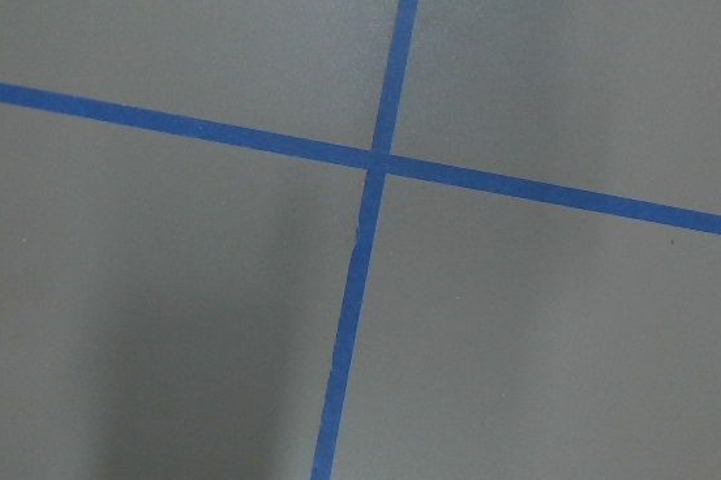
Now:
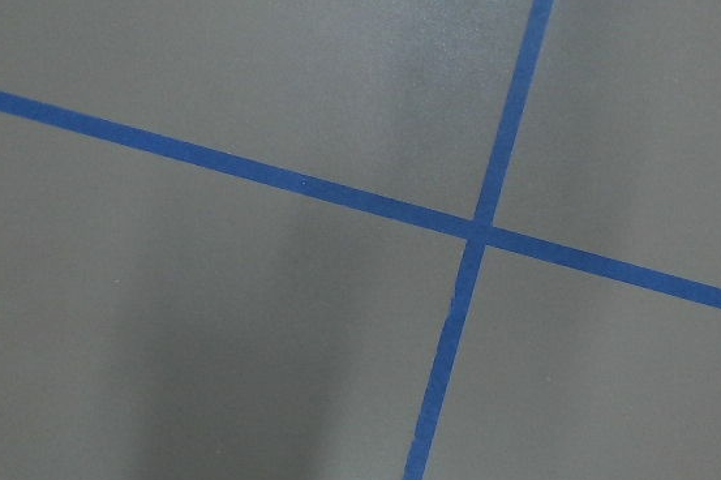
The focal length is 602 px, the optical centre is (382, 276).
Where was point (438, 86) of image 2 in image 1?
[327, 24]
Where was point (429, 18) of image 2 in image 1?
out of view
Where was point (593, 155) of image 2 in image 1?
[482, 79]
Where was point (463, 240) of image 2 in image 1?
[363, 170]
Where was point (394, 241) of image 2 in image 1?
[297, 177]
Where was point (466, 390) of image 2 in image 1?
[378, 314]
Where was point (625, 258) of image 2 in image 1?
[520, 175]
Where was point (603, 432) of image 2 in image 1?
[512, 342]
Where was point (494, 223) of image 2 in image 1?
[392, 152]
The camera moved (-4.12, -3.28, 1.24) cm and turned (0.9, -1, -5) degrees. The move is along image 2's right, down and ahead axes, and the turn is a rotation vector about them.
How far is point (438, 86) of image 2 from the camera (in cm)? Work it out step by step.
Same point in image 1: (327, 24)
Lens distortion: small
Corrected for the turn = (327, 24) rotated by (-0.9, 1, 5) degrees = (359, 32)
Disparity in x = 359 − 438 = -79 px
Pixels from centre = 359 − 382 = -23 px
Depth = (focal length × move right − pixels from centre × move ahead) / disparity = (602 × (-4.12) − (-23) × 1.24) / (-79) = (-2480.24 − (-28.52)) / (-79) = -2451.72 / (-79) = 31.0 cm
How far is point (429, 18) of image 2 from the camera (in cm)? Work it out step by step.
Same point in image 1: out of view, so can't triangulate
Depth by eye ≈ 31.0 cm
